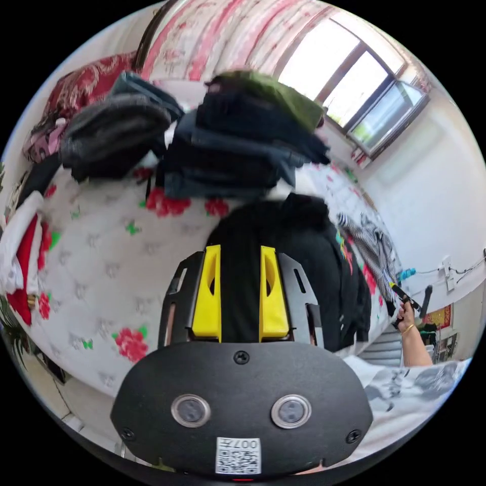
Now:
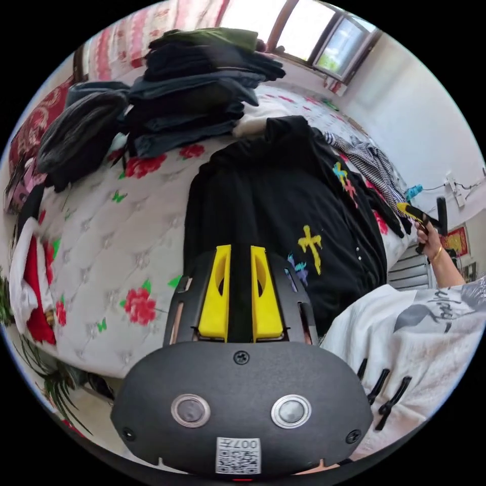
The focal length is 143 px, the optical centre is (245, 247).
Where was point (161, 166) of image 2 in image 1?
[184, 213]
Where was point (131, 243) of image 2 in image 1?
[135, 286]
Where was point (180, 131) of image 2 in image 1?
[212, 184]
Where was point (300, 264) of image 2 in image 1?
hidden
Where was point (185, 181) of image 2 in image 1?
[202, 242]
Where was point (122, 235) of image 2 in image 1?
[128, 272]
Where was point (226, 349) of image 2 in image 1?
on the gripper
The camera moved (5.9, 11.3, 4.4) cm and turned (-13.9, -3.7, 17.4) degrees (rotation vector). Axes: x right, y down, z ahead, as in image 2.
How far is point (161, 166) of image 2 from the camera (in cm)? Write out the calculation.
In image 1: (184, 213)
Lens distortion: too large to triangulate
Depth by eye ≈ 38.1 cm
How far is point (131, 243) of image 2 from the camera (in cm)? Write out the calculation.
In image 1: (135, 286)
Lens distortion: too large to triangulate
Depth by eye ≈ 30.1 cm
